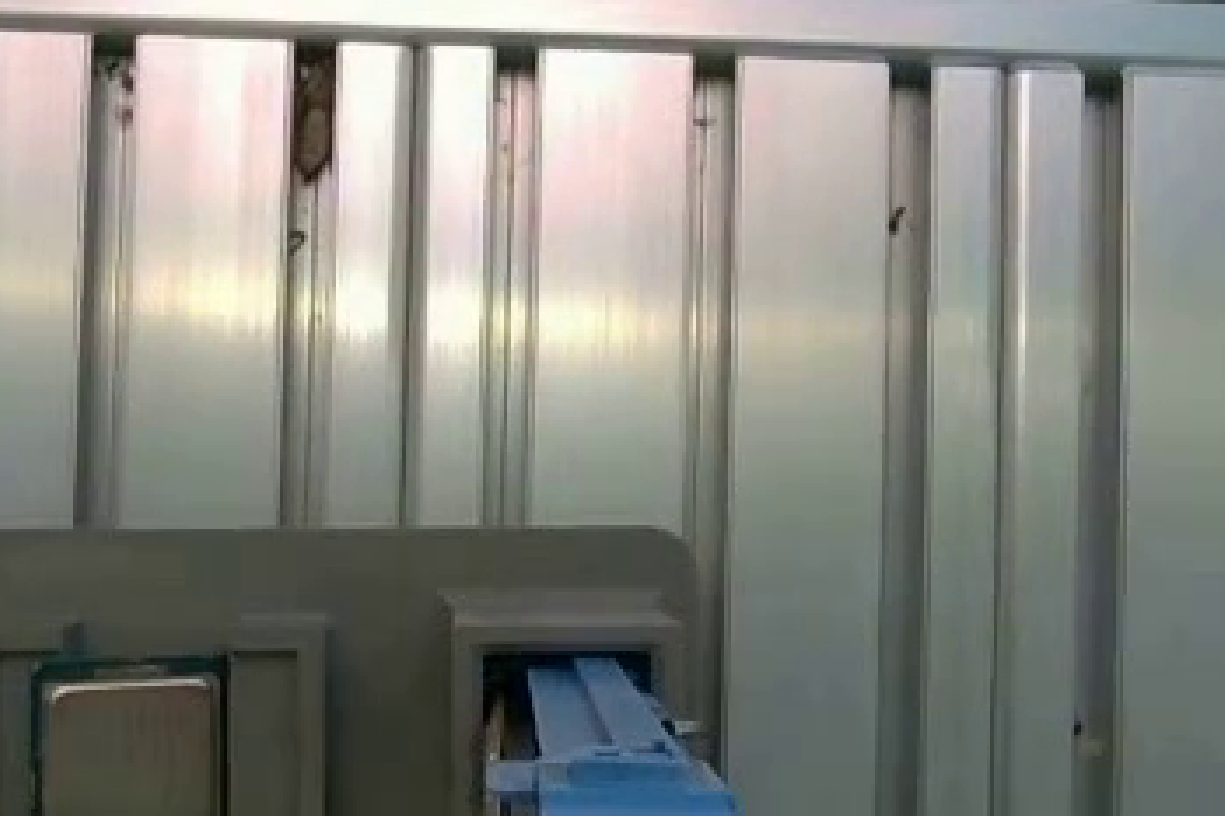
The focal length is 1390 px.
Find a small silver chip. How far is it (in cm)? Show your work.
Location: (127, 740)
Endpoints: (40, 761), (222, 761)
Apparent size = 222 − 40 = 182 px
Real size ≈ 3.2 cm
Distance = focal length × real size ÷ apparent size = 1390 × 3.2 ÷ 182 = 24.4 cm
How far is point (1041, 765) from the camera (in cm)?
27.7
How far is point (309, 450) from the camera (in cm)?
27.4
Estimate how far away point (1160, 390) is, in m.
0.281
